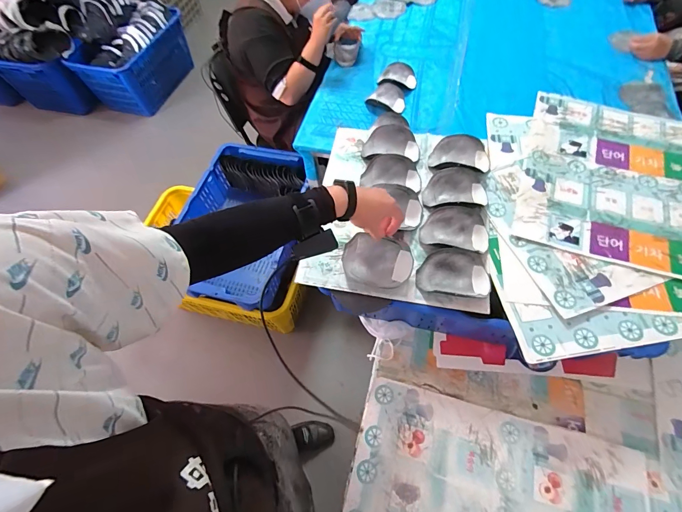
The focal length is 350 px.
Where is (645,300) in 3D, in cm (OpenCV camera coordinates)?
(58.0, 8.4, 67.3)

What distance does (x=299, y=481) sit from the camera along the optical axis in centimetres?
73.6

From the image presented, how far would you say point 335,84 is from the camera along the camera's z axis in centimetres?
133.9

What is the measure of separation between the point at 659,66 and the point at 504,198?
104.6 cm

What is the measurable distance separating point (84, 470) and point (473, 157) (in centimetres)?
89.0

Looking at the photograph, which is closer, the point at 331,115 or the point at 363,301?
the point at 363,301

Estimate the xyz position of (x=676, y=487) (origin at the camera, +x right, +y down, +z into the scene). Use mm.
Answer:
(630, 434, 662)

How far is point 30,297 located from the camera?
24.2 centimetres

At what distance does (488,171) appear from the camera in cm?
85.3

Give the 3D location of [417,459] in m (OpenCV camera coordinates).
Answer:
(0.153, 0.410, 0.711)

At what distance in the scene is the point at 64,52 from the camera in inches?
84.63

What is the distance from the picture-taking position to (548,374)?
77.7 cm

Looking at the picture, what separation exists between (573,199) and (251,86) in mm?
1242

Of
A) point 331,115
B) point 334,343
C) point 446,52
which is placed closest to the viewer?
point 331,115

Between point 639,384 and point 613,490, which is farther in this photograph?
point 639,384

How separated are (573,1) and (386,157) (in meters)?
1.445

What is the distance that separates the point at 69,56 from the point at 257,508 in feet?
9.004

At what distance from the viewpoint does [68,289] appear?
27.4 cm

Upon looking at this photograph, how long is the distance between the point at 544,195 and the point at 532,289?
24.4 cm

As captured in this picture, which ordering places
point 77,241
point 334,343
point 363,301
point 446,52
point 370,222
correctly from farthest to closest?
point 334,343 → point 446,52 → point 363,301 → point 370,222 → point 77,241

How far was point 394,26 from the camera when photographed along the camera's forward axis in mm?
1523

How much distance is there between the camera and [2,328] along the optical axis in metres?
0.225

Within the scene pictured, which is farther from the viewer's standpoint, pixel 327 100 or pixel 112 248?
pixel 327 100
